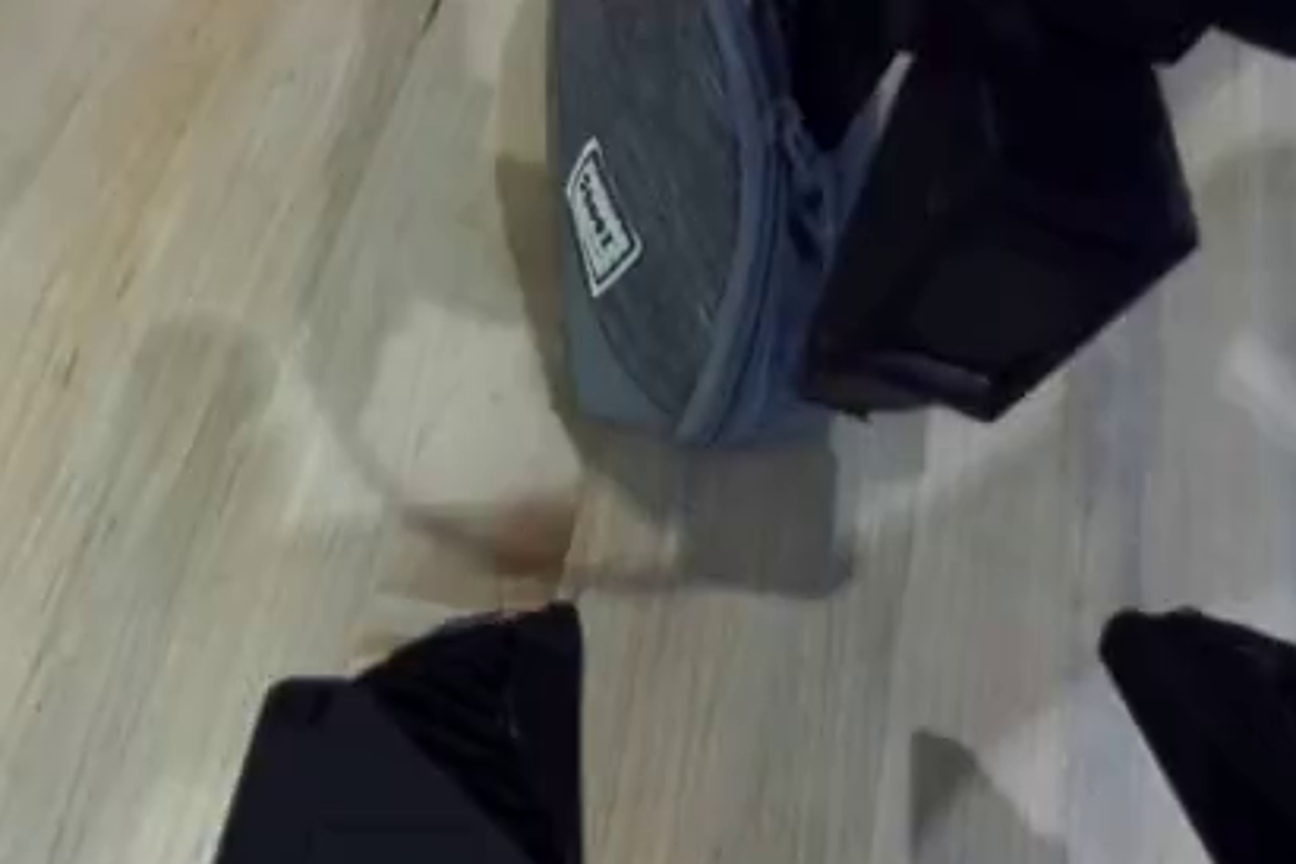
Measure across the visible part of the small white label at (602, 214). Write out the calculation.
Real span ≈ 3.8 cm
Edge pixels: (584, 145), (619, 279)
Apparent span = √((619 − 584)² + (279 − 145)²) = 138 px
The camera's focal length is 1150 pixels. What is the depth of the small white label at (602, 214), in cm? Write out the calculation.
Depth = focal length × real span ÷ apparent span = 1150 × 3.8 ÷ 138 = 31.7 cm
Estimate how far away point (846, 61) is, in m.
0.233
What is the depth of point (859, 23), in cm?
22.3
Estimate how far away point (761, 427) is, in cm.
30.0
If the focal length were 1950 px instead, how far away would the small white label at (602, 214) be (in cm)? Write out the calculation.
Depth = focal length × real span ÷ apparent span = 1950 × 3.8 ÷ 138 = 53.7 cm
